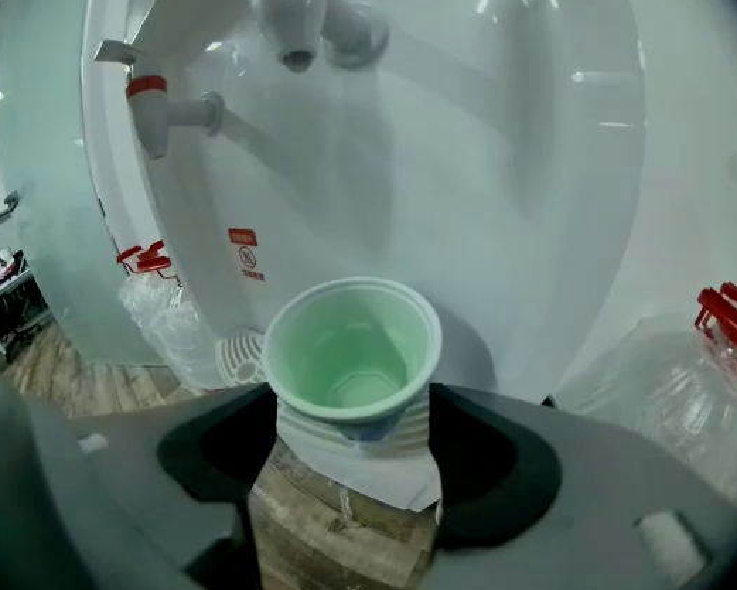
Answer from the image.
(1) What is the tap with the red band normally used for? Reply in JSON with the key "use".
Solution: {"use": "dispensing water"}
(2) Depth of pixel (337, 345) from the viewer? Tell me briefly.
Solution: Depth: 0.101 metres.
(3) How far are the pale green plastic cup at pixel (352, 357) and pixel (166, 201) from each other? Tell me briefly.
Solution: Roughly 0.200 metres.
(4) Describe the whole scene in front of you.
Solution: A pale green cup is in front of a glossy white water dispenser with taps above it, and the two gripper fingers are on either side of the cup. Clear plastic bags with red clips or handles are visible to the left and right. The floor has a wood-plank look, and a frosted glass panel stands on the left.
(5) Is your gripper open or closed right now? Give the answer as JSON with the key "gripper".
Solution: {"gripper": "open"}
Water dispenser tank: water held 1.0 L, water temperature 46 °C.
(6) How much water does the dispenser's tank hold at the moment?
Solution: The dispenser's tank holds 1.0 L of water.
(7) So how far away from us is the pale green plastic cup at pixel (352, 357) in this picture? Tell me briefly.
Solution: Around 0.106 metres.
